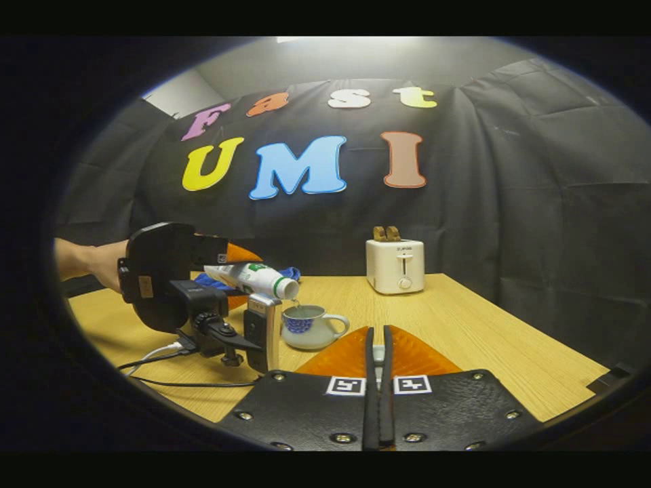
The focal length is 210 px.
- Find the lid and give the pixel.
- No lid in view.
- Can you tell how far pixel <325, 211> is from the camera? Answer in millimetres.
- 722 mm.
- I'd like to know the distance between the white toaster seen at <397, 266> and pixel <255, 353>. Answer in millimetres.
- 414 mm.
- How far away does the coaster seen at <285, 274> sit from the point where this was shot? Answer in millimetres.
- Can't see any coaster.
